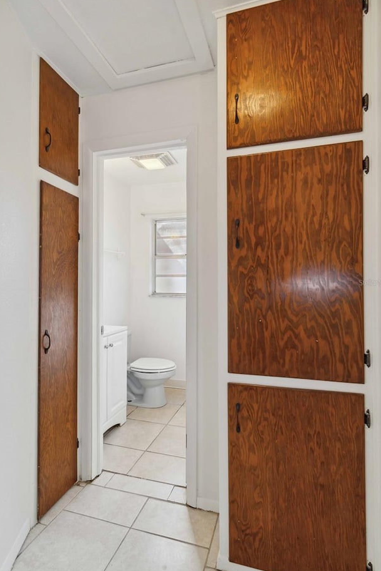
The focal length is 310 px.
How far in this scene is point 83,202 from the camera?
207 cm

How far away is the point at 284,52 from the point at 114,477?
2623 millimetres

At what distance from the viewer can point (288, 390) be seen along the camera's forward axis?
1343 mm

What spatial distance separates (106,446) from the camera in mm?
2520

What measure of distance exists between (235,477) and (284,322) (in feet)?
2.44

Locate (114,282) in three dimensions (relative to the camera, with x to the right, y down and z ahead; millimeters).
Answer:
(-905, -41, 3677)

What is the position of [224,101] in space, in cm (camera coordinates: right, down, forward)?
(16, -86, 144)

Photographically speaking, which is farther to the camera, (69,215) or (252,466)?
(69,215)

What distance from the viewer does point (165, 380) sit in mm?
3293

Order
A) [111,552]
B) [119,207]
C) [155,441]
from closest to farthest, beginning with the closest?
[111,552]
[155,441]
[119,207]

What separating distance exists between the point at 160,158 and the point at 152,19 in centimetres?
149

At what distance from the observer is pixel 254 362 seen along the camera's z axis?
4.54ft

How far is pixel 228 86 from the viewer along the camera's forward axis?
1.43 meters

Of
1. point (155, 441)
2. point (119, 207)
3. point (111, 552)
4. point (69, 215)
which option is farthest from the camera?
point (119, 207)

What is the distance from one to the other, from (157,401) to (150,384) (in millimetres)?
217

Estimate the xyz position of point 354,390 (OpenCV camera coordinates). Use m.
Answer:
(0.67, 0.43, 1.26)

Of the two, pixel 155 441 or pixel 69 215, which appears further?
pixel 155 441

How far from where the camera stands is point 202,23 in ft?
4.90

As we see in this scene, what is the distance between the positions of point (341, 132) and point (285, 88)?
32 centimetres

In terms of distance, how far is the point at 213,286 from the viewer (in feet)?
5.89

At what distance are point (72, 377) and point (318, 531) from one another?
5.07 ft

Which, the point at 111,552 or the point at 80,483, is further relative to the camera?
the point at 80,483

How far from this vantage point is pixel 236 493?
4.63ft
